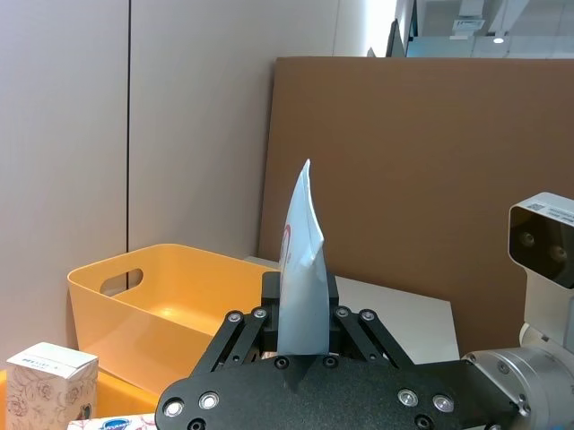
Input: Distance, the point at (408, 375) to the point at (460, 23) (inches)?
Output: Somewhere around 183.5 in.
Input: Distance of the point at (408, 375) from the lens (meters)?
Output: The camera is 0.133 m from the point at (408, 375).
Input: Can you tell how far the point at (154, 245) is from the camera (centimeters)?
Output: I'd say 58.1 cm.
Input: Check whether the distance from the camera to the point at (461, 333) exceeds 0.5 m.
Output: yes
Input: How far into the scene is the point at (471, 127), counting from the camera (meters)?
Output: I'd say 0.719 m.
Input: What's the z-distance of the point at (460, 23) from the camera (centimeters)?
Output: About 381.4 cm.
